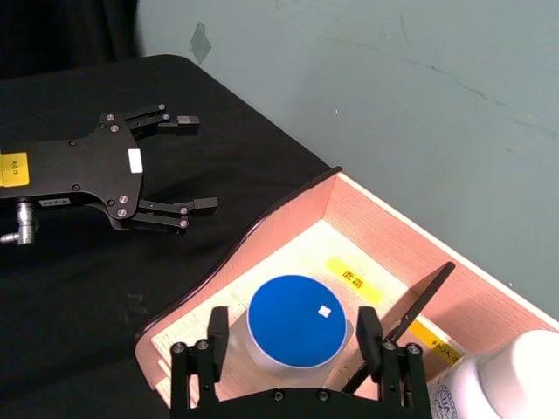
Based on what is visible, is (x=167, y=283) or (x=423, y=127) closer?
(x=167, y=283)

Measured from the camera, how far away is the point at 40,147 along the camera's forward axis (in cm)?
23.5

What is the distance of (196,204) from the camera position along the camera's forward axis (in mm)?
258

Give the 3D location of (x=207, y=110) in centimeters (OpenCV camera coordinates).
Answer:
(-11.6, -16.6, 57.3)

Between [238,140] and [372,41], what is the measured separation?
0.23 m

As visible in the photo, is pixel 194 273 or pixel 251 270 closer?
pixel 251 270

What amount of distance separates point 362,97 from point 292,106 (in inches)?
5.24

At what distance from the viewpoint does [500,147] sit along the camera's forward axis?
1.086ft

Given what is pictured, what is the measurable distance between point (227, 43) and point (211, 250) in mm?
392

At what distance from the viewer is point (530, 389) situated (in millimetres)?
121

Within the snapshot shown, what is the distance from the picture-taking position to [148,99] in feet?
1.87

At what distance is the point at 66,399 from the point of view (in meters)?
0.26

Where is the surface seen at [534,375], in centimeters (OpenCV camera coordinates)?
(9.3, 6.0, 12.3)

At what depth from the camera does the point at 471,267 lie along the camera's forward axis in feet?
0.74

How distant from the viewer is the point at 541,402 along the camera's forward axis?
11.9 centimetres

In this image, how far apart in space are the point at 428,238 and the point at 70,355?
0.974 feet

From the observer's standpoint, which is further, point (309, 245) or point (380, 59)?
point (380, 59)
